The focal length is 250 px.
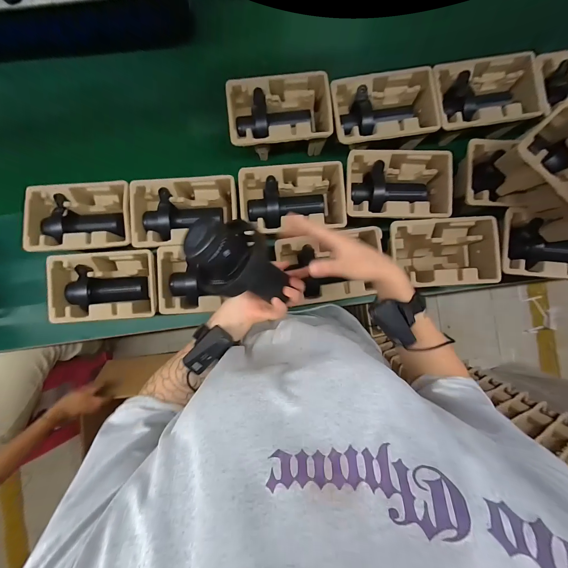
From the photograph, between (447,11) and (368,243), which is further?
(447,11)

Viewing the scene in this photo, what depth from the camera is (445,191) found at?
552 millimetres

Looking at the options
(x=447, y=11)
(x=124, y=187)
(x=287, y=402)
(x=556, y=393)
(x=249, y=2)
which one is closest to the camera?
(x=287, y=402)

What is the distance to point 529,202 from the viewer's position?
21.30 inches

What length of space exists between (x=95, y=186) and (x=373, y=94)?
639mm

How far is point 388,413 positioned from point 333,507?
0.089 meters

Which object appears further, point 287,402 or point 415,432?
point 287,402

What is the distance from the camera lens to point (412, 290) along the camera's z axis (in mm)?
353

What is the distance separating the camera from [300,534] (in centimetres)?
14.3

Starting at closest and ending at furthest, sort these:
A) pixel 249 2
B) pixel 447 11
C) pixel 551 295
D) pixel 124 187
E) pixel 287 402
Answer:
pixel 287 402 → pixel 124 187 → pixel 249 2 → pixel 447 11 → pixel 551 295

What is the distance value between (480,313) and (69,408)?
1886 mm

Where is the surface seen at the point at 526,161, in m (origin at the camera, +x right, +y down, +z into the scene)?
(0.413, -0.209, 0.433)

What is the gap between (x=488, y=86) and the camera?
0.575 meters

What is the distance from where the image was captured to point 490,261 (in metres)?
0.555

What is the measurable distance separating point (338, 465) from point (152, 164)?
89.6 centimetres

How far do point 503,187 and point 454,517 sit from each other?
60.3cm

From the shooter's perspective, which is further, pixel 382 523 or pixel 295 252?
pixel 295 252

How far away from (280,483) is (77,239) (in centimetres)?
62.0

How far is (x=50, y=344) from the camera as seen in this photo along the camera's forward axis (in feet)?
2.374

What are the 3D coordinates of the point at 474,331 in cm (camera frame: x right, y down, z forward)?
(103.6, 26.1, 137.9)

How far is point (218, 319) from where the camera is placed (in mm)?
390

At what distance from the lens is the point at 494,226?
53.6cm

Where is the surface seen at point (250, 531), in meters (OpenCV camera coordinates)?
(-0.019, 0.143, 0.146)
